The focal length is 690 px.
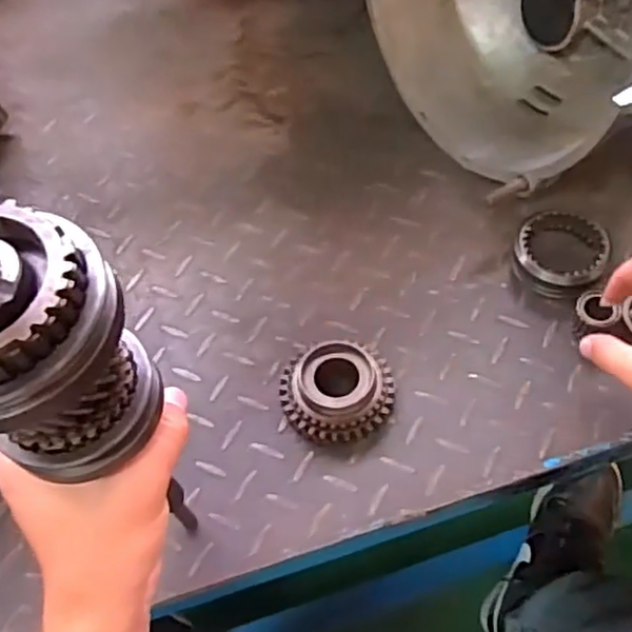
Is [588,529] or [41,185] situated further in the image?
[588,529]

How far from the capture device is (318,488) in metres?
0.448

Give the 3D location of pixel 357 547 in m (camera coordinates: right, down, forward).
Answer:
(0.027, 0.151, 0.435)

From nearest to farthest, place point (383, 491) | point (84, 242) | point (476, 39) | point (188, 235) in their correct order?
1. point (84, 242)
2. point (383, 491)
3. point (188, 235)
4. point (476, 39)

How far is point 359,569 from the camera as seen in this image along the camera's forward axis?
0.877 metres

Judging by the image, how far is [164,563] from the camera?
0.421 m

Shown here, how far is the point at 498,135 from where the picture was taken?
0.594 m

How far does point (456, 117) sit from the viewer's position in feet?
2.011

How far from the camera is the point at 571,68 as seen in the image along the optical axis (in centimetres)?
60.9

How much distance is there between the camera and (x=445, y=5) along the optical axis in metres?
0.622

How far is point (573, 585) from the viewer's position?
666 millimetres

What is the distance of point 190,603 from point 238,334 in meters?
0.196

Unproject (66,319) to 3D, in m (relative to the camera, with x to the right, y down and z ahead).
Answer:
(-0.080, 0.002, 0.227)

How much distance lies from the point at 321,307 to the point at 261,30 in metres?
0.326

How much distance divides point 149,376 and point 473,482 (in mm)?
243

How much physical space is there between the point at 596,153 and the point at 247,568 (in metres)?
0.423

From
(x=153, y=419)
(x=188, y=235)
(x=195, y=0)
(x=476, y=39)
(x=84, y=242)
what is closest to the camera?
(x=84, y=242)

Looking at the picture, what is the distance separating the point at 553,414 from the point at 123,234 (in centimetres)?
36.1

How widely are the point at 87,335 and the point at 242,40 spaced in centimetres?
53.6

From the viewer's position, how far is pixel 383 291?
0.529m

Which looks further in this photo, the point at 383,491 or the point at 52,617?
the point at 383,491

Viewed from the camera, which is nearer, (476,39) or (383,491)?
(383,491)

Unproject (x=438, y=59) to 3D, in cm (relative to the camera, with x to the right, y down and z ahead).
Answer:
(10.8, -22.1, 62.8)
